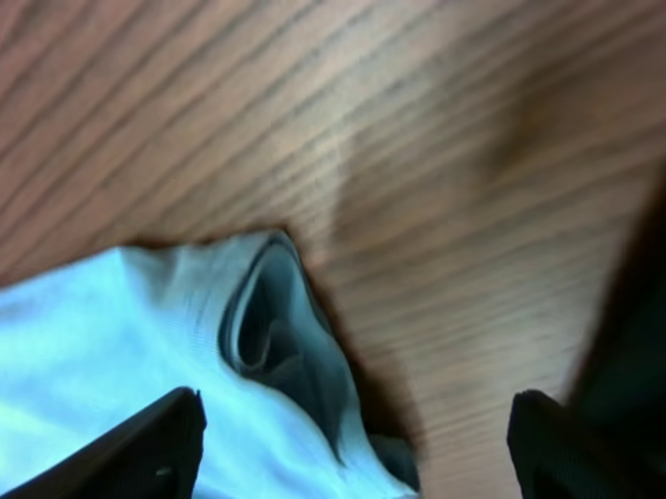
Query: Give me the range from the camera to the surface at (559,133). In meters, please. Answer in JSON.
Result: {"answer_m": 0.119}
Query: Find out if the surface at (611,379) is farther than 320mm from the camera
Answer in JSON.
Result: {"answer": false}
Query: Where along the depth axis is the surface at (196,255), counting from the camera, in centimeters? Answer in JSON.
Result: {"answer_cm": 16.1}
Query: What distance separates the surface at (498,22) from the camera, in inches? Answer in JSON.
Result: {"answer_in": 4.4}
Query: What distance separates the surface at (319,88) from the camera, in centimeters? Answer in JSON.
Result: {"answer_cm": 13.0}
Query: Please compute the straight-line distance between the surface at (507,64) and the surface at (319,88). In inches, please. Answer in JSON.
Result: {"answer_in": 2.0}
